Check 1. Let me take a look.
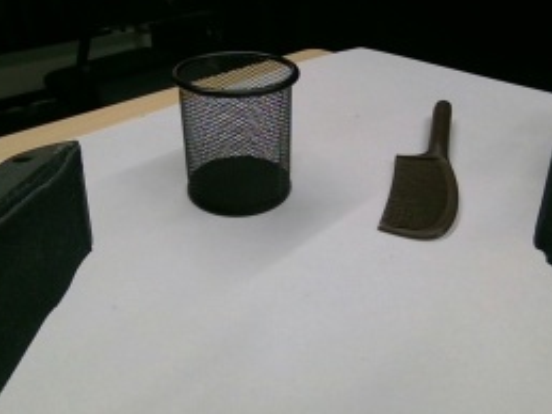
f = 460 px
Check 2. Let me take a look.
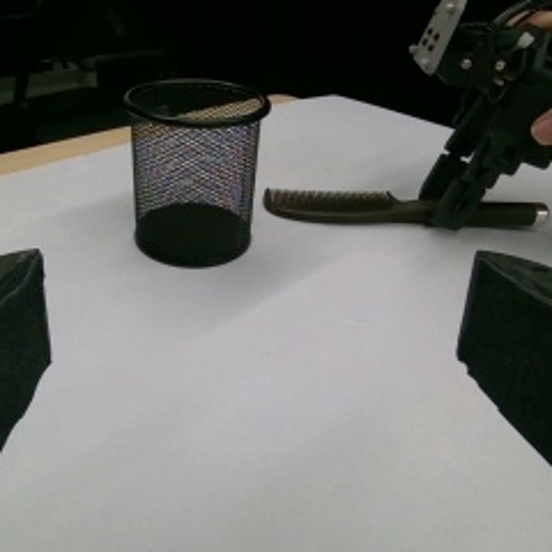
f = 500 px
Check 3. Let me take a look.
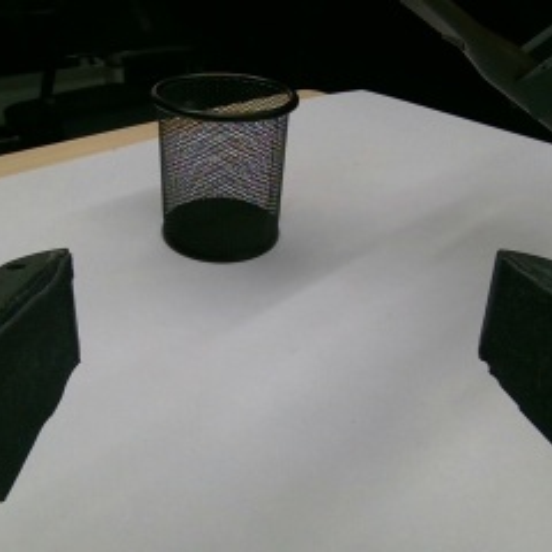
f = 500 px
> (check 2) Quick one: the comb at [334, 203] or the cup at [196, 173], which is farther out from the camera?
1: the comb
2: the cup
1: the comb
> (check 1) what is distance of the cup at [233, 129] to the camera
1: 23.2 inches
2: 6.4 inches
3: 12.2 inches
3: 12.2 inches
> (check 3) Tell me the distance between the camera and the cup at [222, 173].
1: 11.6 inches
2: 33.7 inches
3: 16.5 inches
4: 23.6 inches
1: 11.6 inches
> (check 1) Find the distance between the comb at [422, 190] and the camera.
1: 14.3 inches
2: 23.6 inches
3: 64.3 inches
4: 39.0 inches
1: 14.3 inches
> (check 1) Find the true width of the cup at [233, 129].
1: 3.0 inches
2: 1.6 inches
1: 3.0 inches
